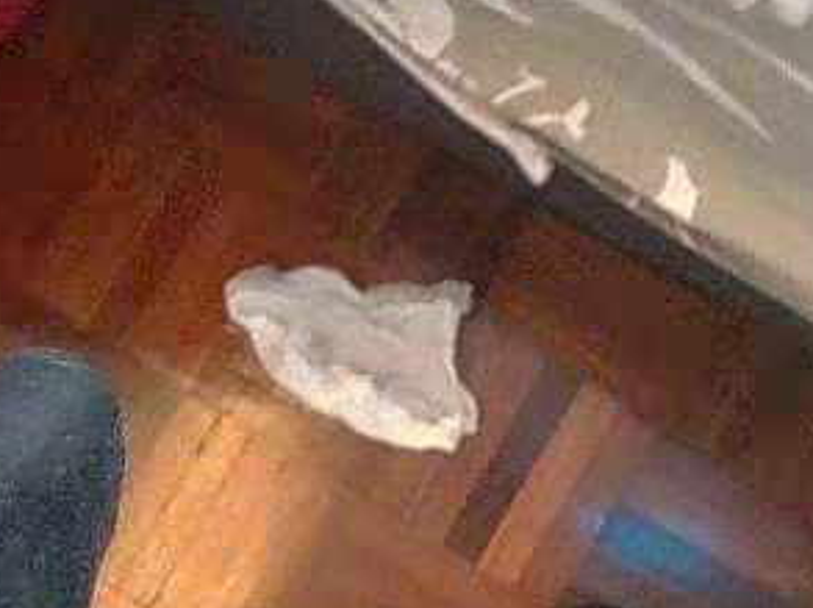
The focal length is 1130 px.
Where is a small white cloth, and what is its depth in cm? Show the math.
Location: (364, 356)
Opposite edges: (344, 422), (357, 287)
Size in pixels = √((357 − 344)² + (422 − 287)²) = 136 px
Real size ≈ 8.2 cm
Depth = focal length × real size ÷ size in pixels = 1130 × 8.2 ÷ 136 = 68.1 cm
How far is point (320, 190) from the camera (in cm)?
69.9
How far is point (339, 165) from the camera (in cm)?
69.9
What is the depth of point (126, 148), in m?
0.715
